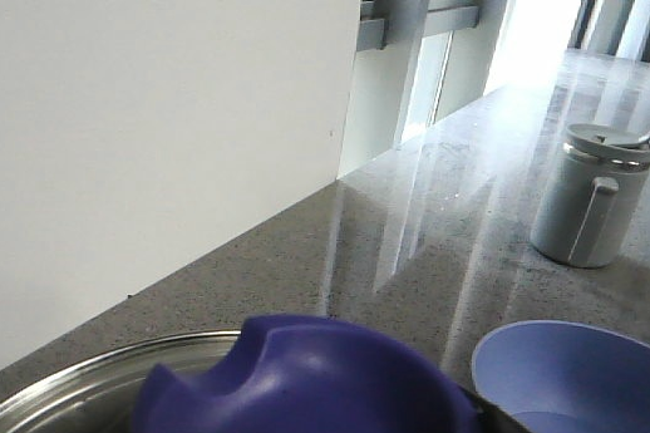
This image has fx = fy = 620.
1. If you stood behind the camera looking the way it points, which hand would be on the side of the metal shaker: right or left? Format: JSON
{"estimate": "right"}
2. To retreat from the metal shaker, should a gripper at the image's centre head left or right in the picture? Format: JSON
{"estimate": "left"}
